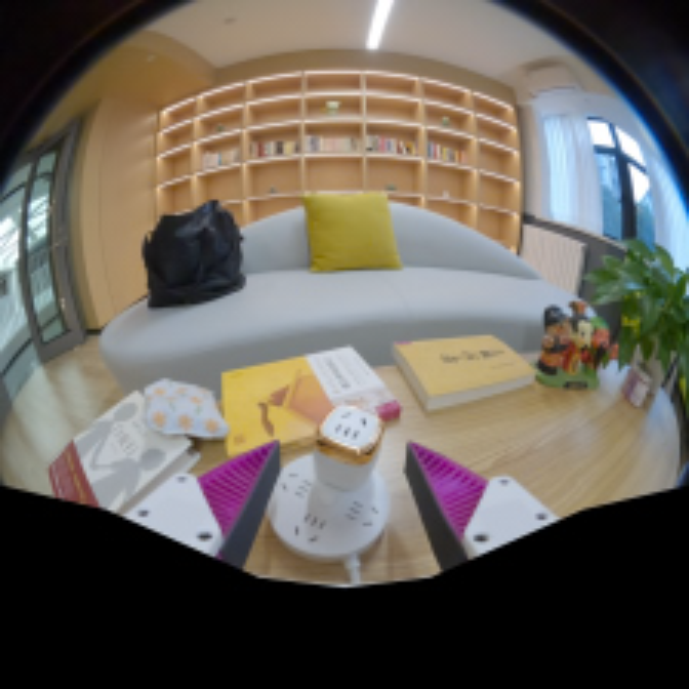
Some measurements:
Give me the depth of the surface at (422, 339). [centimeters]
~77.2 centimeters.

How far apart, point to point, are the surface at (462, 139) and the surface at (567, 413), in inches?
~116.6 inches.

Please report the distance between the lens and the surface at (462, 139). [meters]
~1.987 meters.

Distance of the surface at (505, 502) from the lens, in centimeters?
~7.6 centimeters.

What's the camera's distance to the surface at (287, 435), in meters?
~0.264 meters.

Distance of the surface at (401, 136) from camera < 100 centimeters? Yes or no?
No.

